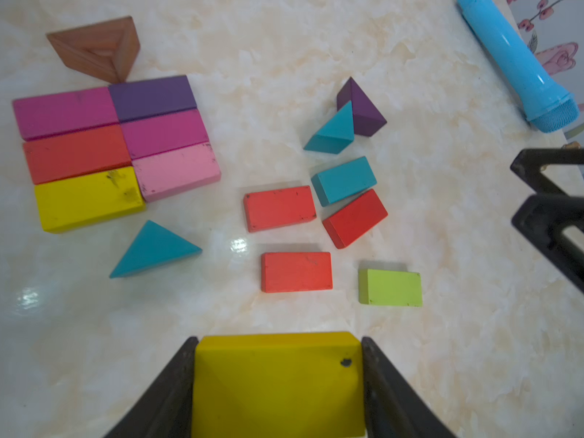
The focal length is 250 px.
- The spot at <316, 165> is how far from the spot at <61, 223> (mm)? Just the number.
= 206
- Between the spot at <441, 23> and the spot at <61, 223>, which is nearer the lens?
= spot at <61, 223>
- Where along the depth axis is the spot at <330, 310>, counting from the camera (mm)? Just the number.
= 224
